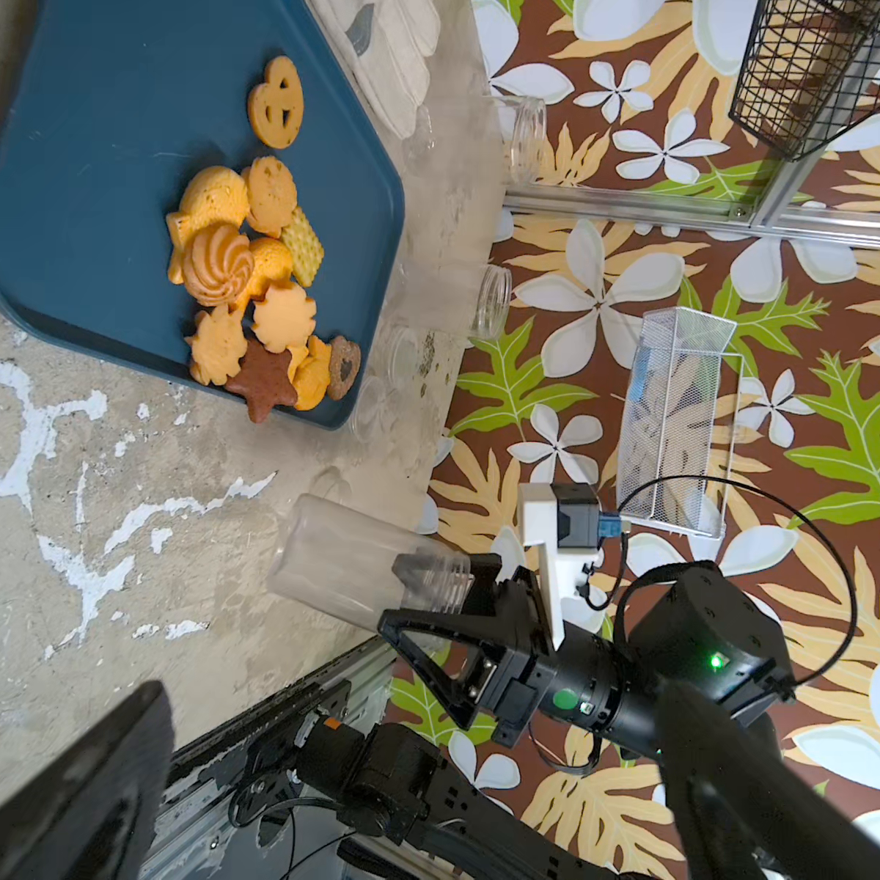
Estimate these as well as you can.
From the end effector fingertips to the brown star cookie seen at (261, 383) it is 25.4 centimeters.
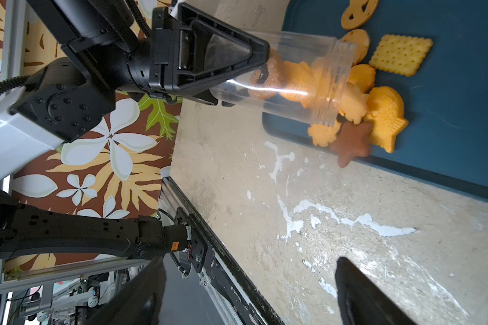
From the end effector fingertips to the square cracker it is 23.4 centimeters.
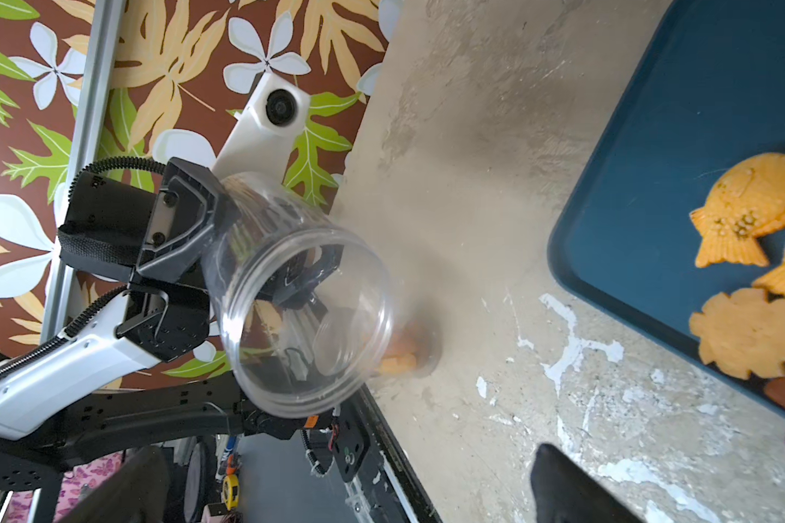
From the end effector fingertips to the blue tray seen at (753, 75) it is 31.0 centimeters.
